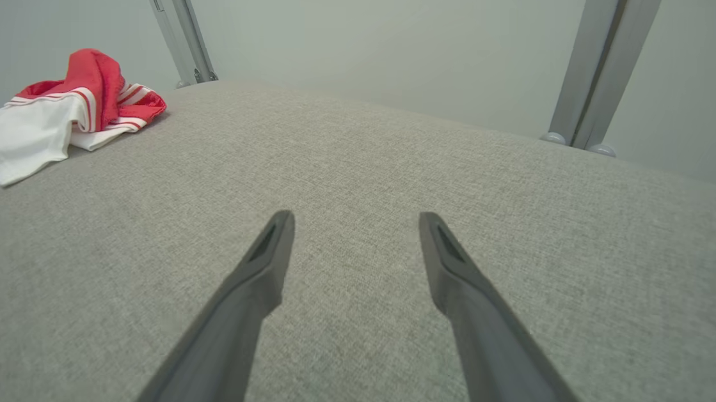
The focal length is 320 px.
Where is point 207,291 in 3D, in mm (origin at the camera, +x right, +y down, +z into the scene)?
(-72, 44, 149)

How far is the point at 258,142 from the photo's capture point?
0.875 ft

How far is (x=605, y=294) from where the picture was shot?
13.3cm

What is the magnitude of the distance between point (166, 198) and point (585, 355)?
0.796ft

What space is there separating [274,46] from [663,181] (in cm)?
79.9

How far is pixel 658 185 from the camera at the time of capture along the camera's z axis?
0.196m

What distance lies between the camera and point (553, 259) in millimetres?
149

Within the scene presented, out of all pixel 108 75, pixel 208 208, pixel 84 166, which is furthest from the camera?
pixel 108 75

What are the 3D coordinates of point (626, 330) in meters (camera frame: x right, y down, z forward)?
(0.102, 0.049, 0.121)

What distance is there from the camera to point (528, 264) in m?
0.148

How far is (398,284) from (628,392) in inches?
3.37

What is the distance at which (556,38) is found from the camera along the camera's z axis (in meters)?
0.435

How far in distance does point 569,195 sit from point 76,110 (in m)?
0.404

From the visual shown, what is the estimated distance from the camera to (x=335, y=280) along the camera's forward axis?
0.148 m

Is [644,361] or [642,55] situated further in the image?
[642,55]

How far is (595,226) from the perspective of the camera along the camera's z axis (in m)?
0.164

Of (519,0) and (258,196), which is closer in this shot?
(258,196)

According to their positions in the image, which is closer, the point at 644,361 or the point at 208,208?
the point at 644,361

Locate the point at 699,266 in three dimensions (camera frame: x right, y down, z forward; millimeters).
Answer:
(154, 29, 141)

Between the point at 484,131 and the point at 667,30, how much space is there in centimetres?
31.5

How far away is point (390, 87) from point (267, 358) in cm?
60.3

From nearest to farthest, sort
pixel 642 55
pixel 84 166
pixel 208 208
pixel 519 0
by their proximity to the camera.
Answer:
1. pixel 208 208
2. pixel 84 166
3. pixel 642 55
4. pixel 519 0

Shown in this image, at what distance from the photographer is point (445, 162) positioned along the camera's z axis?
0.733 ft
